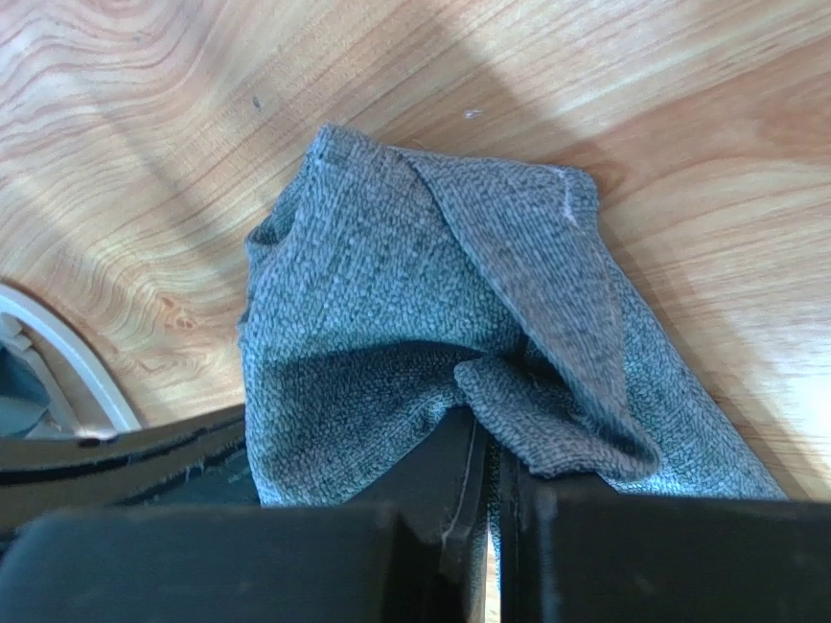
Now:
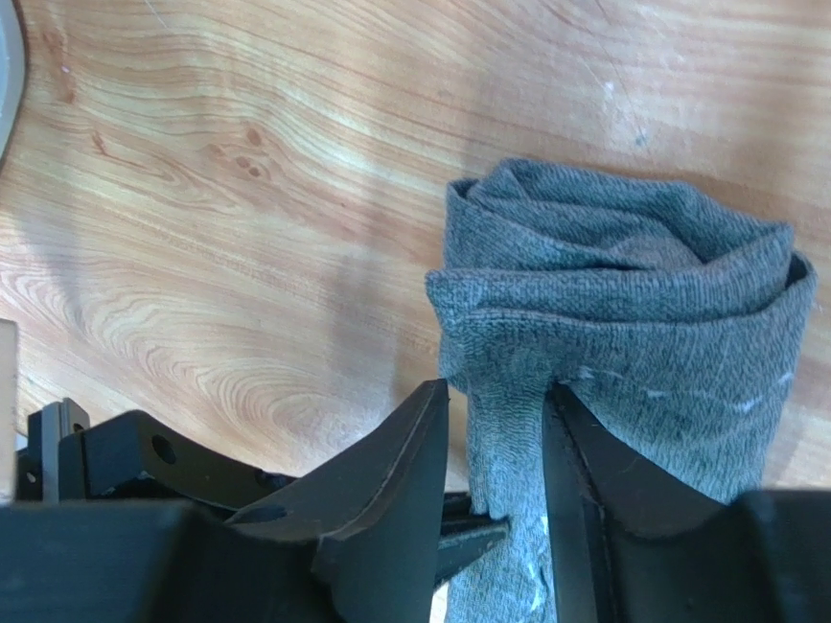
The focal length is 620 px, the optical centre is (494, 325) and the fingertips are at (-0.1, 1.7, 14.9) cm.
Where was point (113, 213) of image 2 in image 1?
[187, 405]
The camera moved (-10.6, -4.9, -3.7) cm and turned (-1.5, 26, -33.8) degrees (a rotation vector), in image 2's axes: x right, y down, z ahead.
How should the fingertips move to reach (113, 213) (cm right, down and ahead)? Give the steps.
Same point in image 1: (187, 405)
Lens distortion: small
Corrected for the turn = (187, 405) rotated by (1.5, -26, 33.8) degrees = (-272, 45)
Disparity in x = -272 − 113 = -385 px
Pixels from centre = -272 − 494 = -766 px
Depth = (focal length × move right − pixels from centre × move ahead) ÷ disparity = (620 × (-10.6) − (-766) × (-3.7)) ÷ (-385) = (-6572 − 2834.2) ÷ (-385) = -9406.2 ÷ (-385) = 24.4 cm
Right of the camera ≈ -15.2 cm
Down from the camera ≈ -4.5 cm
From the fingertips = (right, down, depth) − fingertips = (-15.2, -4.5, 24.4) − (-0.1, 1.7, 14.9) = (-15.1, -6.2, 9.5) cm
Between the fingers? no
